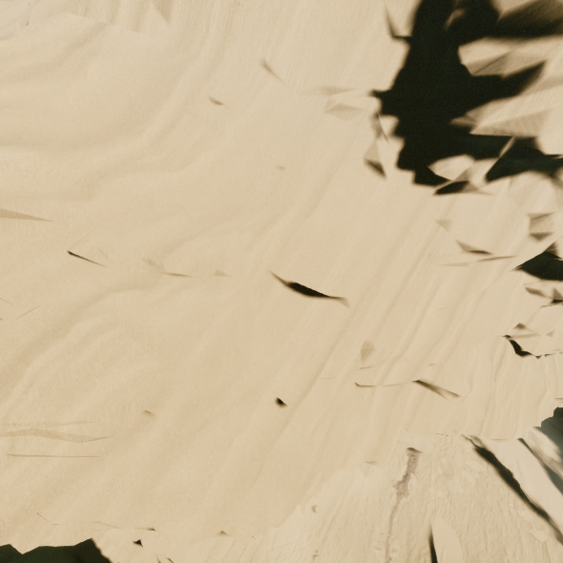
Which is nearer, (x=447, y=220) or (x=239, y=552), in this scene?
(x=447, y=220)

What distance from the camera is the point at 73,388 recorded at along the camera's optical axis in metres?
4.60

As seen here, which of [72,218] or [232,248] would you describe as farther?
[232,248]

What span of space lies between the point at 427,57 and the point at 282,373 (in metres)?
8.38

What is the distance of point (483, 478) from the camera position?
24.2 metres

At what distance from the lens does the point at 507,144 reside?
7.22 meters

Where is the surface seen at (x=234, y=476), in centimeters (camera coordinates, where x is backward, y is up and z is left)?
(-623, -397, 96)

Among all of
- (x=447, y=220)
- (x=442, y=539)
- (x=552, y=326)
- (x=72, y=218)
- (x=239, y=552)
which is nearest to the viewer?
(x=72, y=218)

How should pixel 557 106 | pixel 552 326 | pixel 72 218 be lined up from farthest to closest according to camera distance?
pixel 552 326 → pixel 557 106 → pixel 72 218

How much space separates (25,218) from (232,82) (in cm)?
516

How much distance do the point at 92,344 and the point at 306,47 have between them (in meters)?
7.75

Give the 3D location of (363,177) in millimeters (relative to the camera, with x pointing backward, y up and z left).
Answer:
(-8291, 2807, -2205)

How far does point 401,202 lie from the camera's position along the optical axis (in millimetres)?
8223

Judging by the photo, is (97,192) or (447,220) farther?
(447,220)

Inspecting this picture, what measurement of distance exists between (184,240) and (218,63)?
13.9 ft

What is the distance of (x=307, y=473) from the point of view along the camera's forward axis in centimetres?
696

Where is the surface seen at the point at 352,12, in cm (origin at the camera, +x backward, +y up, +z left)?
(-703, 621, -164)

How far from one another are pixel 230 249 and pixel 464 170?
6.24 meters

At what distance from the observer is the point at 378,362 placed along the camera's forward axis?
824 cm

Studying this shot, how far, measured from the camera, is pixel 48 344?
14.7 feet

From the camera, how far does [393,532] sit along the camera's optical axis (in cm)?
2105

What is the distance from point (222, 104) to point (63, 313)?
551 centimetres

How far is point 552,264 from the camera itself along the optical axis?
980 centimetres
